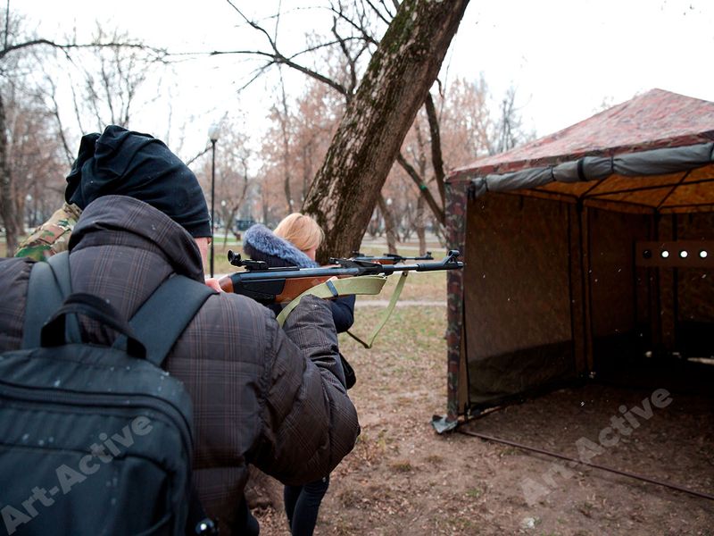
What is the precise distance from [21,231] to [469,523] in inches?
1519

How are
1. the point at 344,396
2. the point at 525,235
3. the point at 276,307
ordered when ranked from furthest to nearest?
1. the point at 525,235
2. the point at 276,307
3. the point at 344,396

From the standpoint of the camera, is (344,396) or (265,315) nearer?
(265,315)

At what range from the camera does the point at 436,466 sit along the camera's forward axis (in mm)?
4410

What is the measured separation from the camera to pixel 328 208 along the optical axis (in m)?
3.64

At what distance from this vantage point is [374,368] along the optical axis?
7652 millimetres

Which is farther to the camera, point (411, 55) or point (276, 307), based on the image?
point (411, 55)

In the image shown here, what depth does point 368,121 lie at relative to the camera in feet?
11.8

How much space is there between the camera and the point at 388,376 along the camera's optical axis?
721 cm

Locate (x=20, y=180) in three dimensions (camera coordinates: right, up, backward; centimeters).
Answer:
(-1918, 497, -2769)

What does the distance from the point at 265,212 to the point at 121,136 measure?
46.8 m

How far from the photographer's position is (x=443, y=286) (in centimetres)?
1892

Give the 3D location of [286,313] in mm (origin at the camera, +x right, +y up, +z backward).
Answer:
(-227, -146, -1569)

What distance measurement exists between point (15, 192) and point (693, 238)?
106 ft

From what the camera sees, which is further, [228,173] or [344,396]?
[228,173]

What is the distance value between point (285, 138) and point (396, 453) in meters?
18.1

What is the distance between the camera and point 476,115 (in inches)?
864

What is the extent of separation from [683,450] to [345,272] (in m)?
4.62

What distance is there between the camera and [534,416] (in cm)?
568

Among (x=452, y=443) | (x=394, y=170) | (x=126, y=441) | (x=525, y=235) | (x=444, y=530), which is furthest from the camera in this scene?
(x=394, y=170)

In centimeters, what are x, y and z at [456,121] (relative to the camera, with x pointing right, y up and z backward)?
(448, 661, -2183)

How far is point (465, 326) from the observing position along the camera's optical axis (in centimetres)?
521

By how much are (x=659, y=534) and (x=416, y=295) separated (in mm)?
12943
